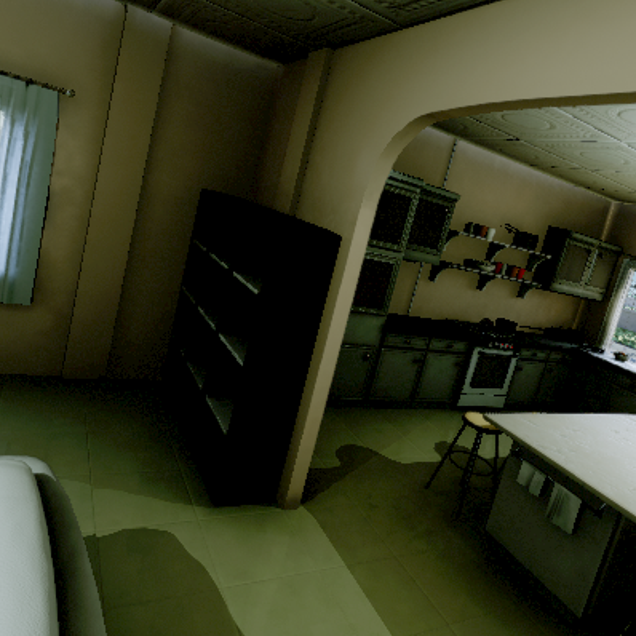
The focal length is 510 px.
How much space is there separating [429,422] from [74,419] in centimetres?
306

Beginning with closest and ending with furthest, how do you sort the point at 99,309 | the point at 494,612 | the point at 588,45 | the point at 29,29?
the point at 588,45 → the point at 494,612 → the point at 29,29 → the point at 99,309

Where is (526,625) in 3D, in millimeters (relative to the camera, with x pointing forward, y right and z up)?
(2640, 1095, -1586)

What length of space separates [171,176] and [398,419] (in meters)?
2.96

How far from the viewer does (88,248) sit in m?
4.01

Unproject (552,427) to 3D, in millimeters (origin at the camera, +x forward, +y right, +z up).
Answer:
(3230, 1540, -708)

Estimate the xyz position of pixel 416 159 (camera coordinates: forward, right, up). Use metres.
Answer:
(4.98, 1.01, 1.61)

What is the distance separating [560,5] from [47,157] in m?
3.41

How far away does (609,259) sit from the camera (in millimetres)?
6423

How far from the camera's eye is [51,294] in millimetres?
4074

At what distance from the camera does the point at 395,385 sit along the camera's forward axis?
5.08 metres

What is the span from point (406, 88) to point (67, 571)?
236 centimetres

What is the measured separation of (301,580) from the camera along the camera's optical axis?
8.69 ft

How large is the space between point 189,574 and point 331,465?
4.75ft

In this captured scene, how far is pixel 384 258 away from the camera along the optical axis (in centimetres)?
456

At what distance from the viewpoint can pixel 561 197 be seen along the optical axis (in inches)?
235

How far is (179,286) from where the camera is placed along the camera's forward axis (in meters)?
4.44

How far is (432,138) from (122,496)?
408 cm

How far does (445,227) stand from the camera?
500 cm

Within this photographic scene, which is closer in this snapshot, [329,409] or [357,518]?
[357,518]

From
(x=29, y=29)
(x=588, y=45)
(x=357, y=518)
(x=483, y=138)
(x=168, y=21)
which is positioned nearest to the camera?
(x=588, y=45)

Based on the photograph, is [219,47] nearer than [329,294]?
No

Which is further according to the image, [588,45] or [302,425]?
[302,425]
